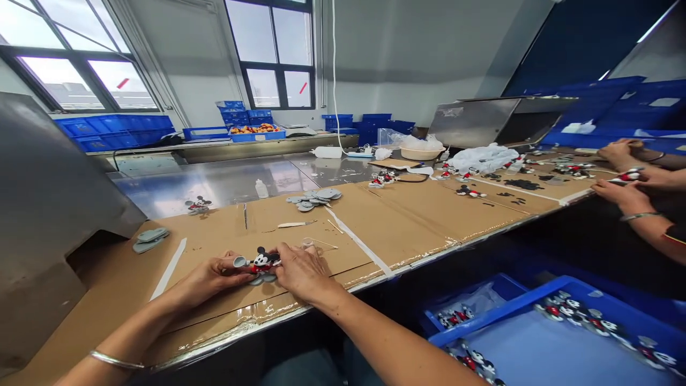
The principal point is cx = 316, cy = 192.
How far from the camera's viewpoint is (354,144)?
5.070 feet

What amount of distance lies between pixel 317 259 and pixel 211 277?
0.17 m

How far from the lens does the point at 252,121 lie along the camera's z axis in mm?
2637

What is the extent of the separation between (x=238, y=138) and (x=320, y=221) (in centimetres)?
109.6

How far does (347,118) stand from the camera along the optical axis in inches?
121.14

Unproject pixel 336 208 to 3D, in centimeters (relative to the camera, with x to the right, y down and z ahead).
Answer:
(6.0, 6.4, 50.7)

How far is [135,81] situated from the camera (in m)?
3.20

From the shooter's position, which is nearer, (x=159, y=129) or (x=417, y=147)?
(x=417, y=147)

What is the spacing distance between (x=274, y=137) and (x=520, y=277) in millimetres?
1861

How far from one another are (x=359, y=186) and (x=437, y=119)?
0.95 metres

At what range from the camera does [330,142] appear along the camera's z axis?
1492 millimetres

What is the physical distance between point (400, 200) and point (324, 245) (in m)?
0.34

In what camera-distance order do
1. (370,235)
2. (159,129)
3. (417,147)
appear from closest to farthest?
(370,235), (417,147), (159,129)

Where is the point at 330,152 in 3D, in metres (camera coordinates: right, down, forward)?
(0.087, -0.341, 1.074)

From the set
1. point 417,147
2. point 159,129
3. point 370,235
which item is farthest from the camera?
point 159,129

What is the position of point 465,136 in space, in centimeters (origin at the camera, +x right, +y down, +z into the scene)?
(85.4, -43.2, 96.4)

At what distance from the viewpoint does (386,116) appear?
3295 millimetres

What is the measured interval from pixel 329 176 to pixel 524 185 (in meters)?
0.89

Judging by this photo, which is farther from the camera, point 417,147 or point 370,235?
point 417,147

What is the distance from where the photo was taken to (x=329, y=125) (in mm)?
3265

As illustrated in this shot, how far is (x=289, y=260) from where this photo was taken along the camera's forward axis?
0.26 m

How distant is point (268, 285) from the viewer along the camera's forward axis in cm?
29.2
